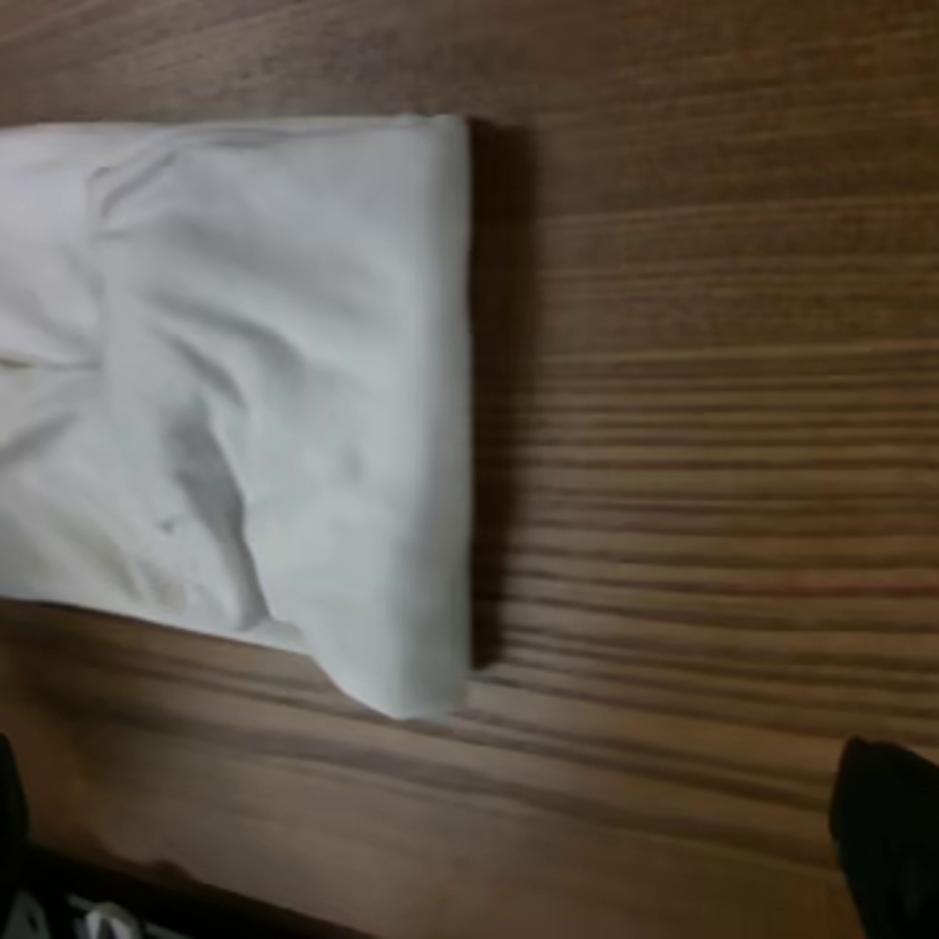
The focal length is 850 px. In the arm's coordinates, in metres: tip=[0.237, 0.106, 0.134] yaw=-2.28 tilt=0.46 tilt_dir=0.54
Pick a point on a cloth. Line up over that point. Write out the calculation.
Cloth: pixel (84, 342)
Spot straight below the gripper: (684, 459)
Gap right in the picture ≈ -0.201 m
Gap up in the picture ≈ 0.019 m
Picture right, in the arm's axes = (cos(yaw), sin(yaw)) = (cos(-2.28), sin(-2.28)) = (-0.651, -0.759)
Picture up, in the arm's axes = (-sin(yaw), cos(yaw)) = (0.759, -0.651)
Move = gap right × picture right + gap up × picture up = -0.201 × (-0.651, -0.759) + 0.019 × (0.759, -0.651) = (0.145, 0.140) m
Target = tip + move = (0.237, 0.106) + (0.145, 0.140) = (0.382, 0.246) m
Length of the move = √(0.145² + 0.140²) = 0.202 m
Lined up to begin with (within 0.02 m)? 0.202 ≥ 0.02, so no
